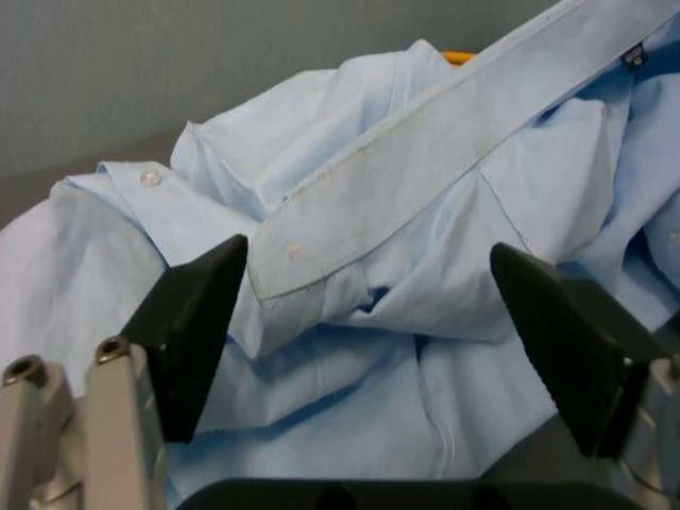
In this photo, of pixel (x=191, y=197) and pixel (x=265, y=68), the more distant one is pixel (x=265, y=68).
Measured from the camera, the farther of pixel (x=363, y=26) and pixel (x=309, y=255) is pixel (x=363, y=26).
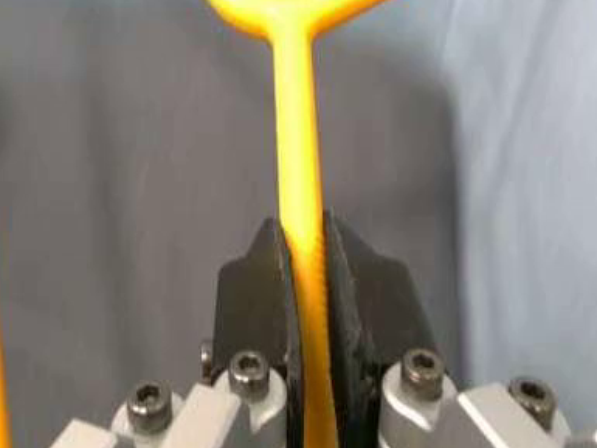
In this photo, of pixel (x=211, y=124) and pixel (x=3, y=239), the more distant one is pixel (x=211, y=124).
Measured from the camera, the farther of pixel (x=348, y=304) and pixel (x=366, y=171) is pixel (x=366, y=171).
